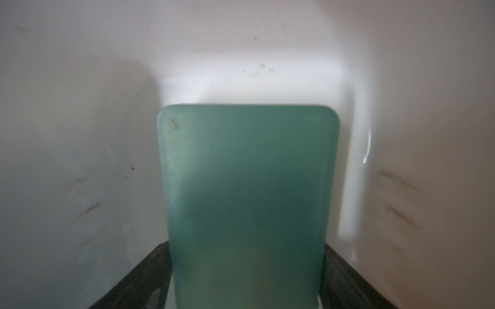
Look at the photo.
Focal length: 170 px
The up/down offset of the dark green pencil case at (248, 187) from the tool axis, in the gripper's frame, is 4.3 cm up.
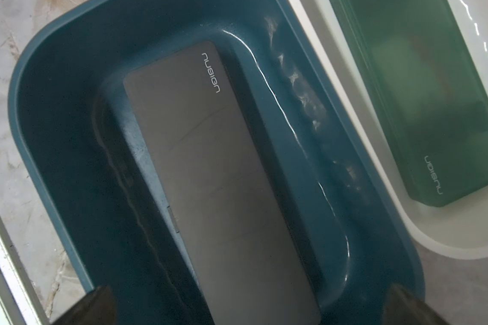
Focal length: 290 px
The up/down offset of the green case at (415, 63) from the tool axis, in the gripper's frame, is 4.1 cm up.
